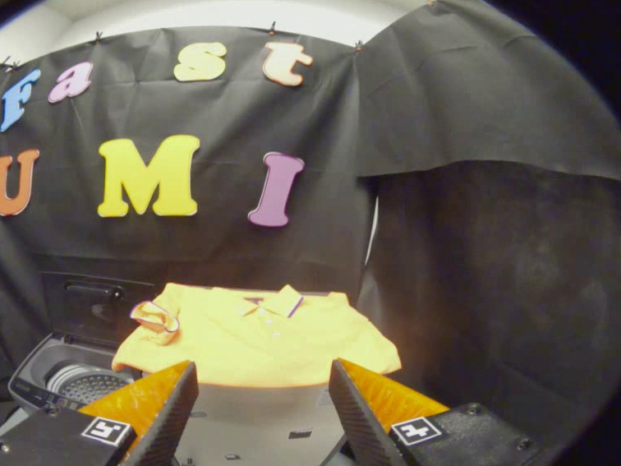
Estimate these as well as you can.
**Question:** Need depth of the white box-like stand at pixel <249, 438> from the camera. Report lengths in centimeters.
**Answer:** 31.9 cm

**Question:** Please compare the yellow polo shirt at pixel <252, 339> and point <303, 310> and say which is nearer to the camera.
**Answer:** the yellow polo shirt at pixel <252, 339>

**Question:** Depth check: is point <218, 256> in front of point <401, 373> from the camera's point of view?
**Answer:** no

